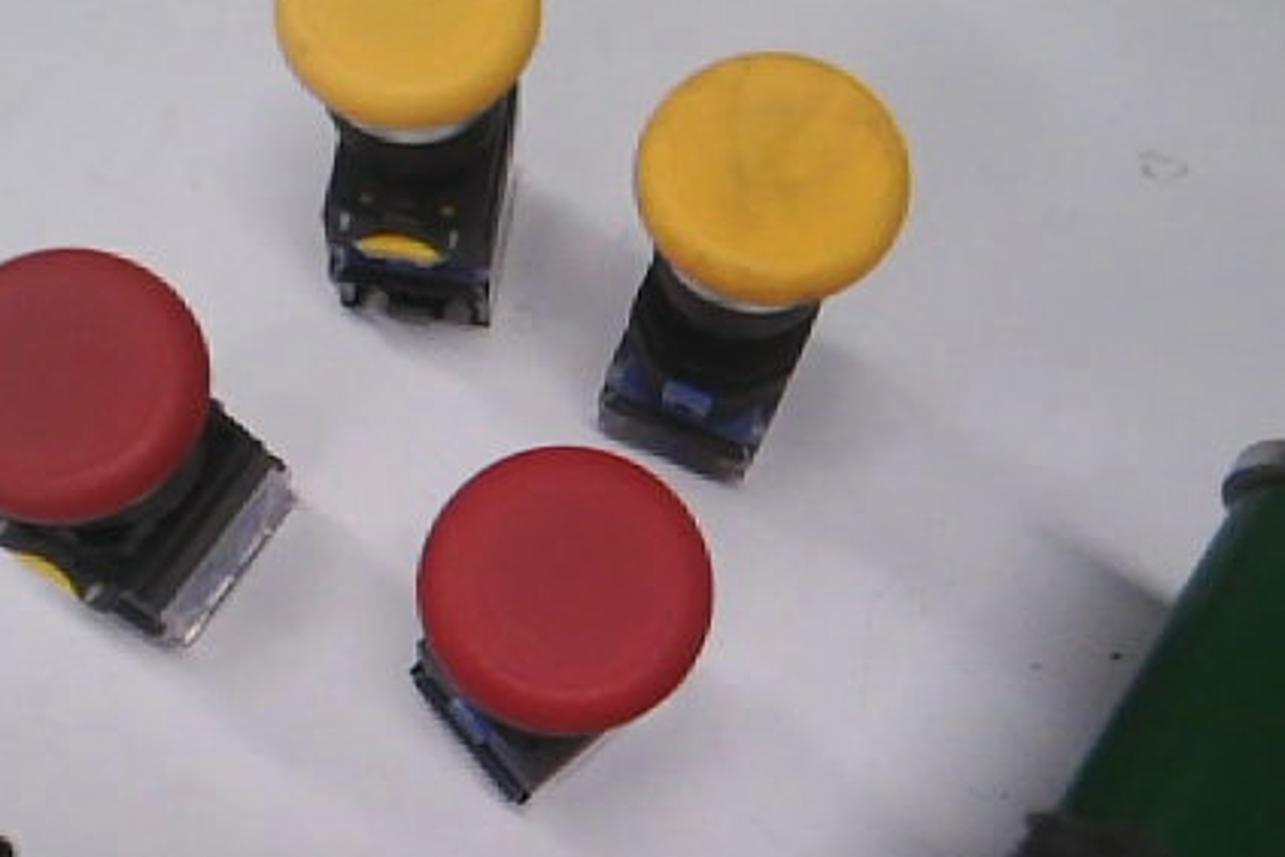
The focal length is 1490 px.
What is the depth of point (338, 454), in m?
0.273
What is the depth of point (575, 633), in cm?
18.9
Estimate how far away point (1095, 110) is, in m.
0.293
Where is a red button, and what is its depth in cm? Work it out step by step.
Pixel: (65, 369)
Edges: (63, 250), (63, 524)
Apparent span = 524 - 250 = 274 px
Physical span ~ 3.8 cm
Depth = focal length * physical span / apparent span = 1490 * 3.8 / 274 = 20.7 cm
